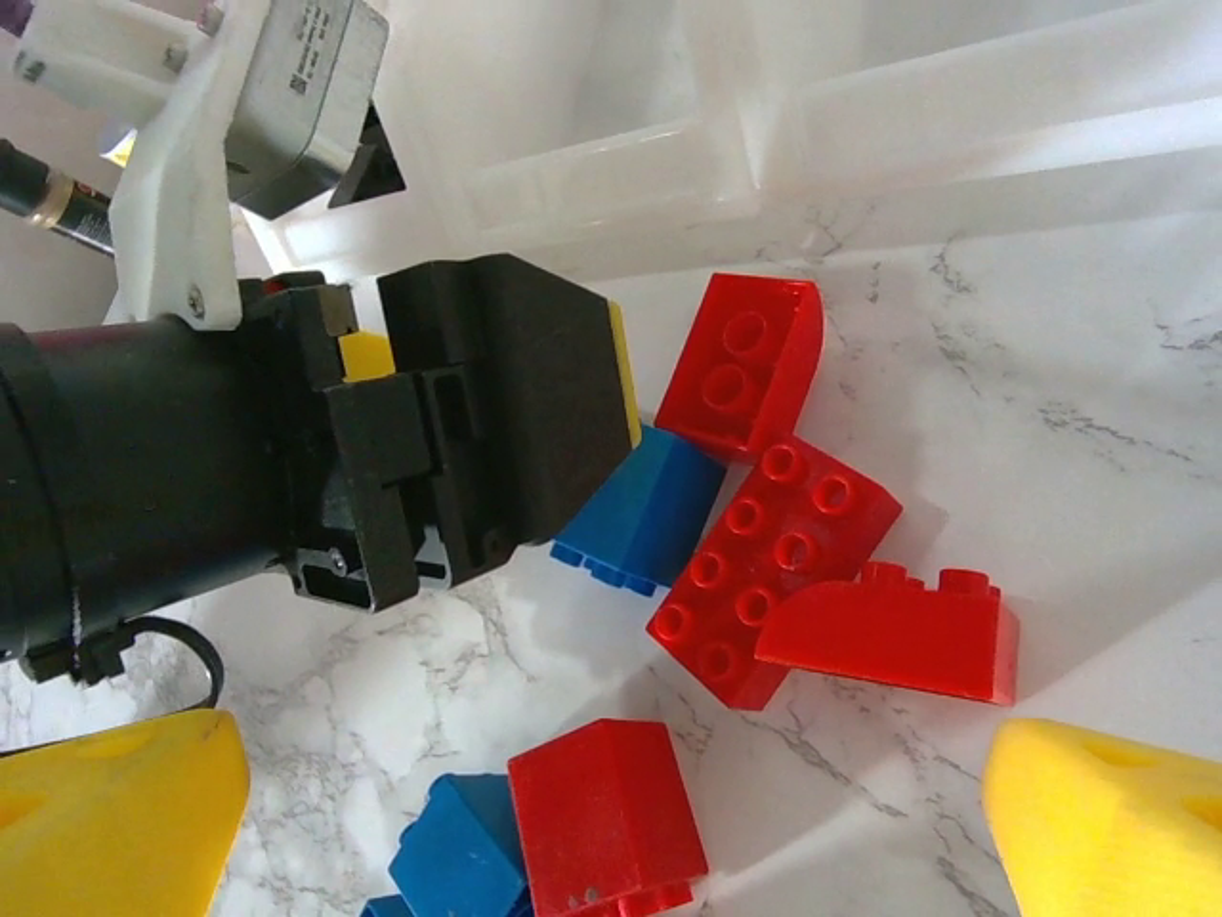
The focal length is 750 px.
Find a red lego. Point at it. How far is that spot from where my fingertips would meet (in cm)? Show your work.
Where the fingertips would meet: pixel (615, 755), depth ≈ 9.3 cm
Red lego: pixel (613, 849), depth ≈ 16.9 cm
Ahead = object depth - fingertip depth = 16.9 - 9.3 = 7.6 cm
Right of the fingertips ≈ 0.0 cm
Down from the fingertips ≈ 5.1 cm
Straight-line distance = √(ahead² + right² + down²) = √(7.6² + 0.0² + 5.1²) = 9.2 cm
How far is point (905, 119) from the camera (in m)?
0.175
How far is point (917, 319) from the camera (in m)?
0.200
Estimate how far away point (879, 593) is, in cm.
15.3
